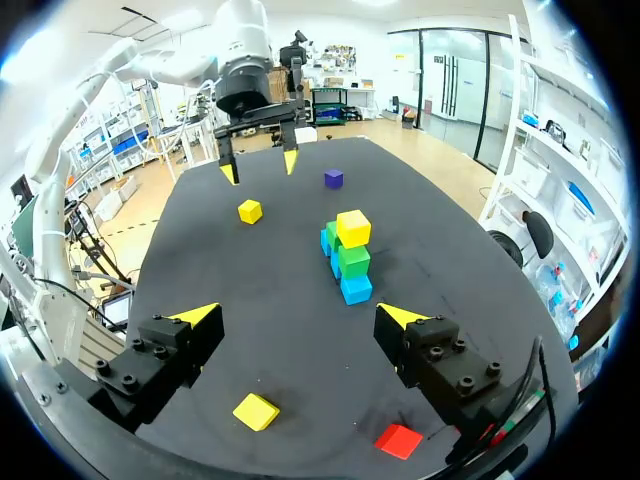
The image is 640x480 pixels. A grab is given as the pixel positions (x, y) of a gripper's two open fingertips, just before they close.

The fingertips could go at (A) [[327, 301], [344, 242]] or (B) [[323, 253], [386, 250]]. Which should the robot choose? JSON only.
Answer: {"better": "B", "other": "finger_hits_object"}

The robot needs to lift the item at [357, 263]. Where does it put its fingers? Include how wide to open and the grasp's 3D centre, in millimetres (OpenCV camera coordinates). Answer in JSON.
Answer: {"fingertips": [[334, 254], [377, 248]], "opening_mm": 52, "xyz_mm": [58, 21, 237]}

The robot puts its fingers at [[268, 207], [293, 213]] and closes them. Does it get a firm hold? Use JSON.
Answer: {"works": false, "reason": "misses"}

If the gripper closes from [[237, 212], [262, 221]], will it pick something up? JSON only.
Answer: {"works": true}

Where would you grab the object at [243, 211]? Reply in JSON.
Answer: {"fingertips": [[233, 221], [267, 207]]}

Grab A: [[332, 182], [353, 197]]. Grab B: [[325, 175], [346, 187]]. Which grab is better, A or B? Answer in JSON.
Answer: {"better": "B", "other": "finger_hits_object"}

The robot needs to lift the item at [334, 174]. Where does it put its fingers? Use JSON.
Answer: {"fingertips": [[320, 181], [346, 182]]}

